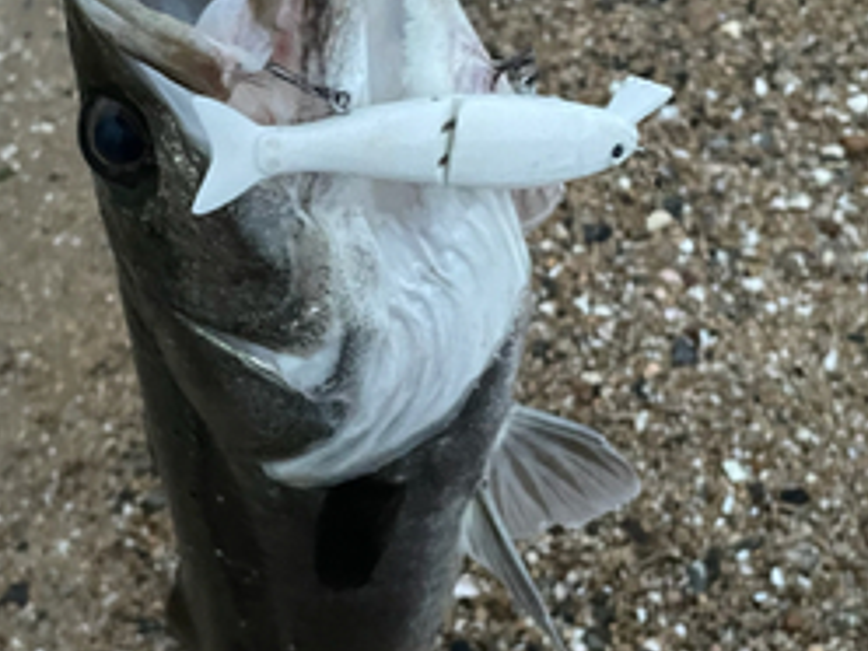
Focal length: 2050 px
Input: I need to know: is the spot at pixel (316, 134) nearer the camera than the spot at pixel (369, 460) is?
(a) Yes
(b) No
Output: (a) Yes
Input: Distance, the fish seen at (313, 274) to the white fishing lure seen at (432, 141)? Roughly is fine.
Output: 0.06 m
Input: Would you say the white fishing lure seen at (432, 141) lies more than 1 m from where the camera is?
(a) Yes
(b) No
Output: (b) No
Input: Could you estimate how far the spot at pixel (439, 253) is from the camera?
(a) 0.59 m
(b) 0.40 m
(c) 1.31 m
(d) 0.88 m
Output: (a) 0.59 m
